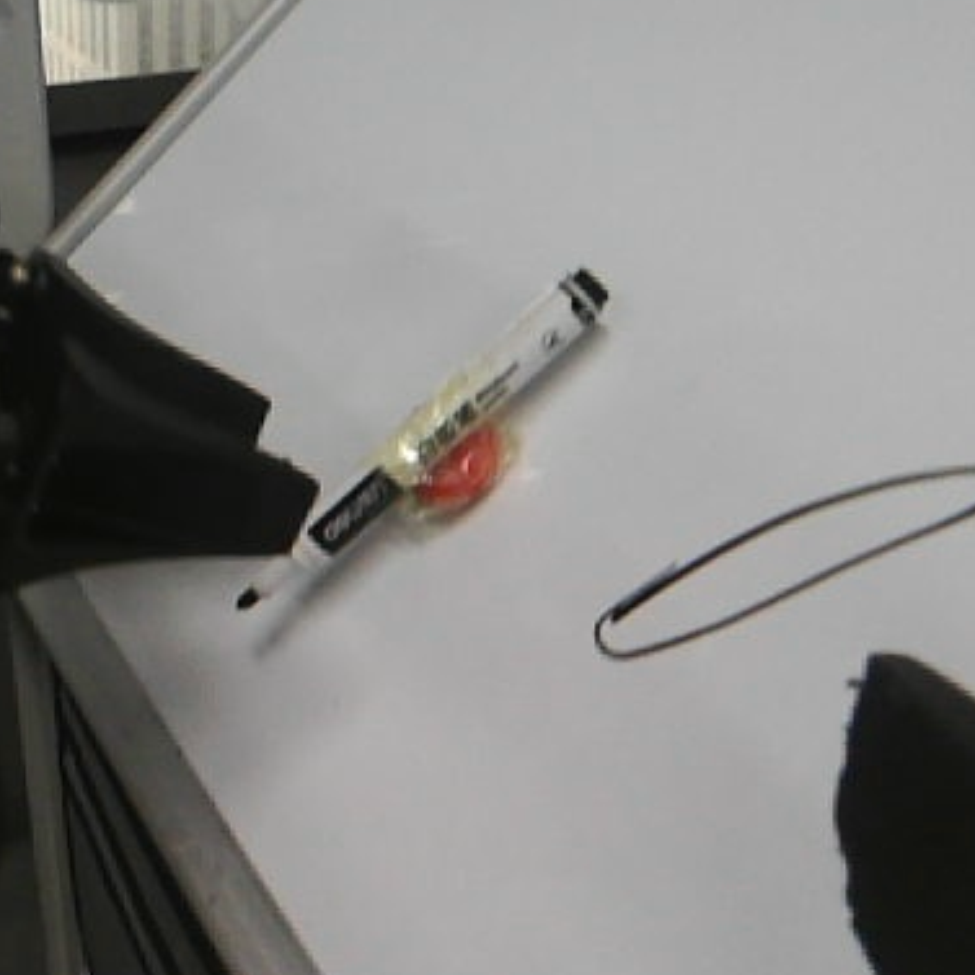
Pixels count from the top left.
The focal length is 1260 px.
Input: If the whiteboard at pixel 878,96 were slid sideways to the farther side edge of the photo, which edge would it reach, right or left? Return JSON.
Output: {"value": "left"}
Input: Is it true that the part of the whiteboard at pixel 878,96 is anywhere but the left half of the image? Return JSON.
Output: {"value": "yes"}
